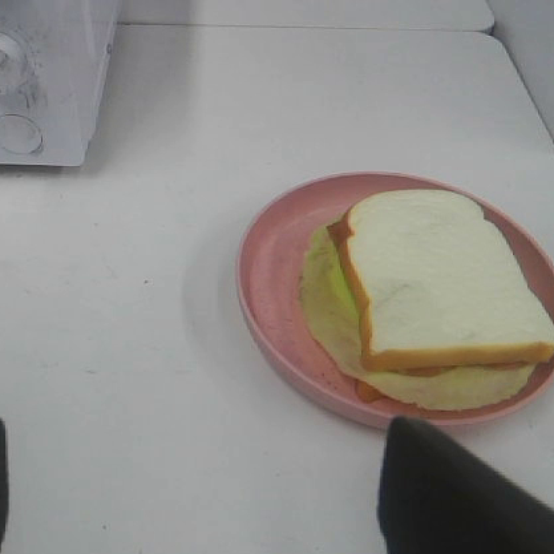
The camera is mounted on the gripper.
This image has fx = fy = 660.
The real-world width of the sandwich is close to 0.129 metres.
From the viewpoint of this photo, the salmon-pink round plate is 0.471 metres away.
